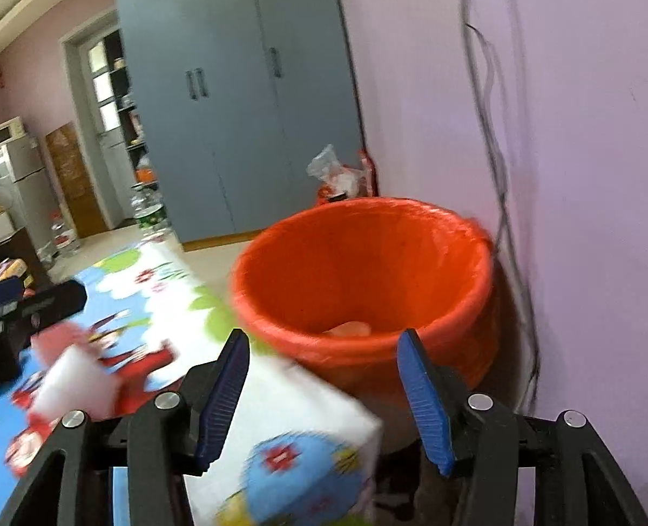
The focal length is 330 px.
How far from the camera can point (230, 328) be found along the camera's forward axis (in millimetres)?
312

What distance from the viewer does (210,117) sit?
5.143 ft

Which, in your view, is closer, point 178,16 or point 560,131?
point 560,131

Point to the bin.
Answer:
(364, 272)

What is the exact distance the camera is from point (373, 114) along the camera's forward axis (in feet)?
3.689

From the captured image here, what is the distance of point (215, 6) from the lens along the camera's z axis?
1257mm

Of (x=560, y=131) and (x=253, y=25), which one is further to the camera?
(x=253, y=25)

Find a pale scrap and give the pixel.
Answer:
(348,329)

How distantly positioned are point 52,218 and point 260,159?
105.32 inches

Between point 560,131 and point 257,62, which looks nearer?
point 560,131

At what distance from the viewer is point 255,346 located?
0.932ft

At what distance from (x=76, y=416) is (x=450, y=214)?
378 millimetres

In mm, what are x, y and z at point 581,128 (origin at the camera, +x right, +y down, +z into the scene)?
(153, -78, 140)

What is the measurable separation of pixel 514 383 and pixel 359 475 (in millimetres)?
197

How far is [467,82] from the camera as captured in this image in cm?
28.6

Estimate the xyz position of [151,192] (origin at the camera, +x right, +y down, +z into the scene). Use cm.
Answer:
(-132.7, -53.4, 227.3)

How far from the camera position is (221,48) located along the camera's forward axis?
138.1 cm

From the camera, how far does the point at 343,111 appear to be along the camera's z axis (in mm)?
1578

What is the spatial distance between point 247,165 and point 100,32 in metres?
2.442
